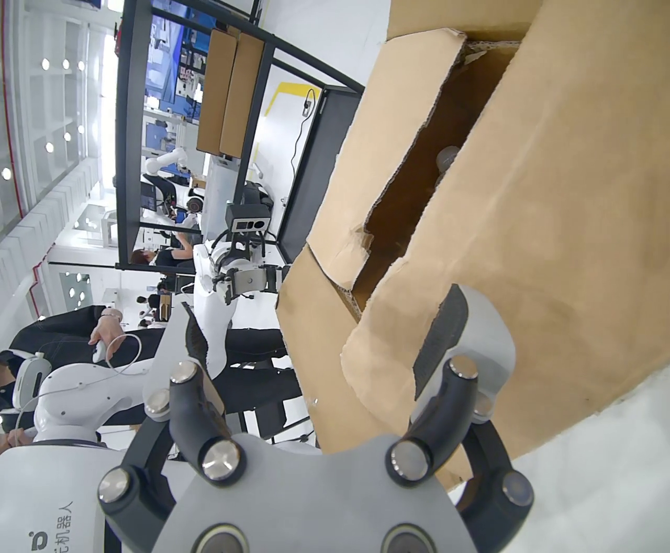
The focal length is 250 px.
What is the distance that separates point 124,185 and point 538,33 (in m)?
0.873

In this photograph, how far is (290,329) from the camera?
370 millimetres

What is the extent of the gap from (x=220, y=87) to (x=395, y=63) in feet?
2.127

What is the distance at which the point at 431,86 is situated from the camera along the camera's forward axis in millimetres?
192

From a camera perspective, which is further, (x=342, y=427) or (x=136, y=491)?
(x=342, y=427)

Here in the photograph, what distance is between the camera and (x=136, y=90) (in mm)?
635

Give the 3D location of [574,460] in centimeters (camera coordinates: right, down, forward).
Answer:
(23.8, 17.5, 22.0)

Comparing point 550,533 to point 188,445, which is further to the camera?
point 550,533

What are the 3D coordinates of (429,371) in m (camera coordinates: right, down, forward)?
(0.033, 0.031, 0.080)

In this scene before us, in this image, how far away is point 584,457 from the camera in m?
0.213

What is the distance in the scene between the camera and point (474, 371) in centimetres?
6.8

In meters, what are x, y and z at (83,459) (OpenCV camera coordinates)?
(-0.316, 0.237, 0.309)

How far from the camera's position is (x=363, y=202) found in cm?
24.9

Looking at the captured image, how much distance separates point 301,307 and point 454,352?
0.930 ft

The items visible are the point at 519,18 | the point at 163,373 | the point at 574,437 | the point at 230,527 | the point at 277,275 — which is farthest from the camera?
the point at 277,275

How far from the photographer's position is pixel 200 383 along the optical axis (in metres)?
0.074

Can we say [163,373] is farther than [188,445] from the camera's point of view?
Yes

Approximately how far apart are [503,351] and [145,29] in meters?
1.001

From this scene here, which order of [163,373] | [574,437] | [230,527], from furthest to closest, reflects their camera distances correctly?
[574,437], [163,373], [230,527]

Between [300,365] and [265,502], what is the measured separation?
0.286 meters

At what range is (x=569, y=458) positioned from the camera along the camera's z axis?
0.732 ft

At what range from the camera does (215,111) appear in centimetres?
69.3

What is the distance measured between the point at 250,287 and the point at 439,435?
386 mm
